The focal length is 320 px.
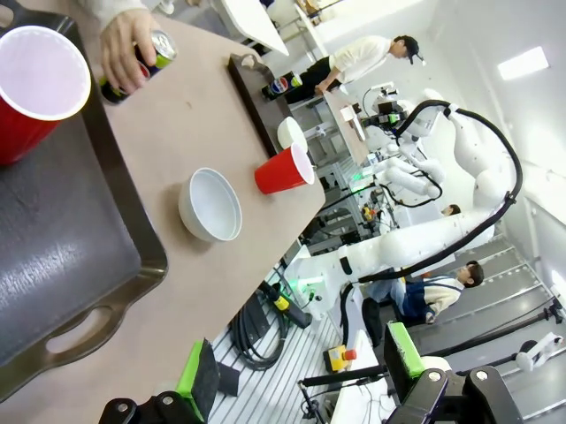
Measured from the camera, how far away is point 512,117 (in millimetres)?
2785

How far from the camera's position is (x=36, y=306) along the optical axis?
0.217 metres

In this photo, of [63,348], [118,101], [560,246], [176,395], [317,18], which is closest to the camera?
[176,395]

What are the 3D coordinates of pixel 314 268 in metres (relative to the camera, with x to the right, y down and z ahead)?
(0.100, 0.165, 1.003)

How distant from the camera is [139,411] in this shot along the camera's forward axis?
81 millimetres

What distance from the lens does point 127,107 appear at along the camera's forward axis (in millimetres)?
412

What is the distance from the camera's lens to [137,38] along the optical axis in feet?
1.029

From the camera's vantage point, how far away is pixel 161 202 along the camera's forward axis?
16.52 inches

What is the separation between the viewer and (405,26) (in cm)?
351.5

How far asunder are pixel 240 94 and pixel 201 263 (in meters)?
0.511

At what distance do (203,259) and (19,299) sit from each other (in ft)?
0.922

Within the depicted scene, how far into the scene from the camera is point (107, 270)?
305 millimetres

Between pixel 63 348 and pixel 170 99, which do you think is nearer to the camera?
pixel 63 348

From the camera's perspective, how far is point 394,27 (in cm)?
355.6

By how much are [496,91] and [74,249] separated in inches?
157.68

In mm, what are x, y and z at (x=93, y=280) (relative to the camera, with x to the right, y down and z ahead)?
(-194, 65, 285)

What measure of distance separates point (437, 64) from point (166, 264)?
461.8cm

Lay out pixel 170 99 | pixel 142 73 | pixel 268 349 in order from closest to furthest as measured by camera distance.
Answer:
1. pixel 142 73
2. pixel 170 99
3. pixel 268 349

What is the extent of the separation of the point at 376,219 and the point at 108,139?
98.42 inches

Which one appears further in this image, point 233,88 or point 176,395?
point 233,88

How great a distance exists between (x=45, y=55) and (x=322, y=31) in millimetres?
4303

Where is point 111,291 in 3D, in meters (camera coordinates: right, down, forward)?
(-0.181, 0.079, 0.301)

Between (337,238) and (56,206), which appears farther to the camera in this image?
(337,238)
